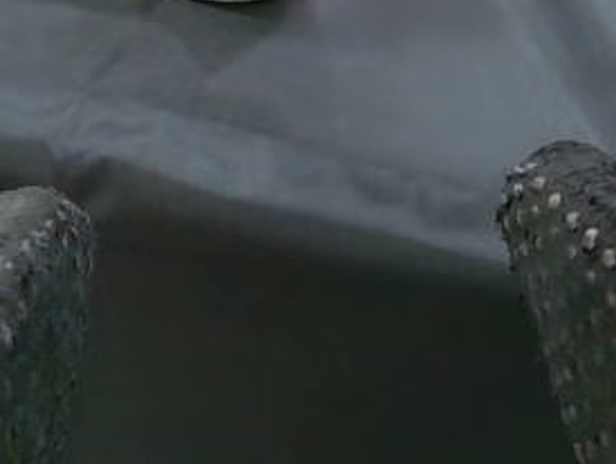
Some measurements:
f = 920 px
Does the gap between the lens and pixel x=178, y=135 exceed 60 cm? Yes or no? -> No
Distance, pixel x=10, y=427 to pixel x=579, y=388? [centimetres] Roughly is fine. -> Roughly 5 cm
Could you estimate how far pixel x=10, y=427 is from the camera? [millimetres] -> Roughly 73 mm
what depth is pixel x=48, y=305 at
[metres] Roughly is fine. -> Roughly 0.08 m
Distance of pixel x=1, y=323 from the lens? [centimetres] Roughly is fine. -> Roughly 7 cm
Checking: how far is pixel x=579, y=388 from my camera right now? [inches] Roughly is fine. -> Roughly 4 in
